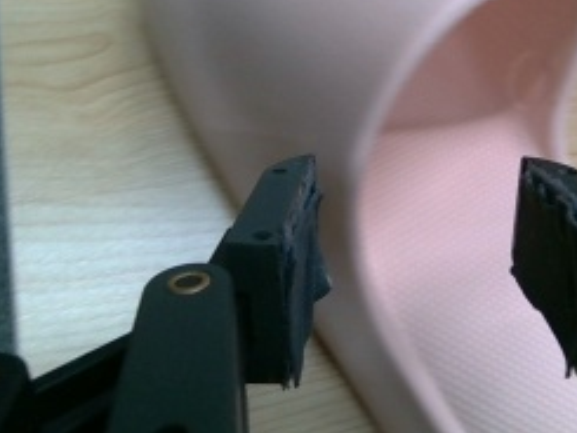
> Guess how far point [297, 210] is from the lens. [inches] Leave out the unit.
3.4
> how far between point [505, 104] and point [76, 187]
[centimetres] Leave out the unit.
14.1
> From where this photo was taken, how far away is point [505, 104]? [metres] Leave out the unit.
0.173
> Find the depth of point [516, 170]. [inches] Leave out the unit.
7.1
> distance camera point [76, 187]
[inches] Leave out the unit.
6.0
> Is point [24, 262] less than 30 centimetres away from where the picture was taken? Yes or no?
Yes
